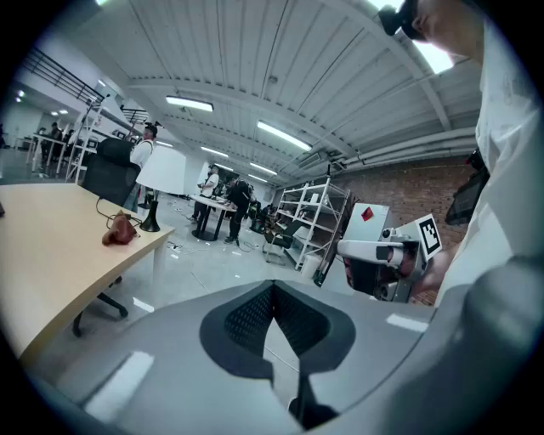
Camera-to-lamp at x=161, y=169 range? 1.3ft
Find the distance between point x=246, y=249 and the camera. 8.9ft
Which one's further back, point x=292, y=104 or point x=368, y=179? point x=368, y=179
